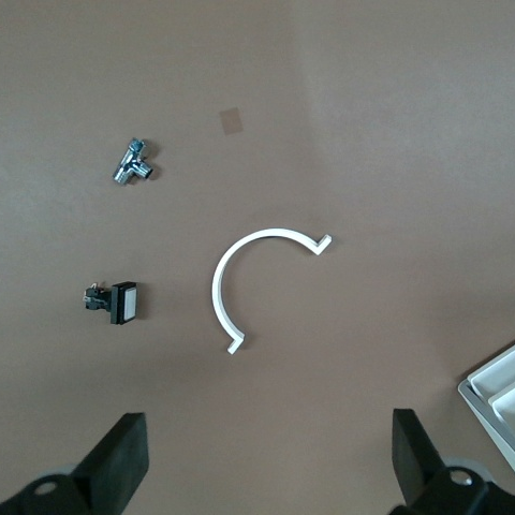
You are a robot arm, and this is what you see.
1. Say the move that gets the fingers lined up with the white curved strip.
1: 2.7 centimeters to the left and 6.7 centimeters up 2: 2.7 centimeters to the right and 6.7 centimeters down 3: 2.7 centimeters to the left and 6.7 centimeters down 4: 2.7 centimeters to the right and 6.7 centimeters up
1
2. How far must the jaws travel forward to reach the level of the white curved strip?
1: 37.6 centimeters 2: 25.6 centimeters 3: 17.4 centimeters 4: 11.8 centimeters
1
